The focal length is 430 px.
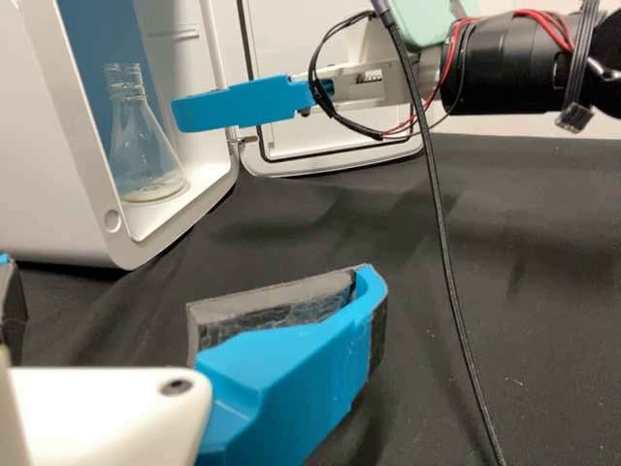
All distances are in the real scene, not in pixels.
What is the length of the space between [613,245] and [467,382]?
0.20m

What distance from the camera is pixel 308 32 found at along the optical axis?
19.65 inches

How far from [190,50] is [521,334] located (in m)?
0.43

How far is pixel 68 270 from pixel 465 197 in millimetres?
385

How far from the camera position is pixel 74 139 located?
11.90 inches

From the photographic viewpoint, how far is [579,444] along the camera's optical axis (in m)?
0.20

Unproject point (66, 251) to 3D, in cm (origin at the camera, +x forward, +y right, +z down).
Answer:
(34.7, -19.1, 1.4)

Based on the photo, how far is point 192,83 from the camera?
1.642 feet

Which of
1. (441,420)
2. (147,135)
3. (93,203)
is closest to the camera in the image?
(441,420)

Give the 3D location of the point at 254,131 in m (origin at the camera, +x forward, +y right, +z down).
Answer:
(0.539, -0.066, -0.128)

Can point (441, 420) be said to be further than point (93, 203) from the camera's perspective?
No

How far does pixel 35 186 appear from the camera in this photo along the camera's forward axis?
1.059 feet

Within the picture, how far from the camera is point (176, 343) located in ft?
0.93

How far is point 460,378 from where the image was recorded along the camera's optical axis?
0.800 ft

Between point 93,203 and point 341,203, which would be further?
point 341,203

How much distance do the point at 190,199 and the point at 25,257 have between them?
0.15m

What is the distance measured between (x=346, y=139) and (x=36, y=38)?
360 mm

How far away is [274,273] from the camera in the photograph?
1.162ft

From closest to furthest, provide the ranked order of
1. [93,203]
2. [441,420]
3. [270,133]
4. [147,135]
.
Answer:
[441,420] → [93,203] → [147,135] → [270,133]

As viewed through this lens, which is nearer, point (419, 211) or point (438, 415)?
point (438, 415)

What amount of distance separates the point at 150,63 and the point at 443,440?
18.79 inches

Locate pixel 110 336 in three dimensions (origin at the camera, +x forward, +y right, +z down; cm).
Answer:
(29.5, -13.3, 6.9)

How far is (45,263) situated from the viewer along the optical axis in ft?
1.28
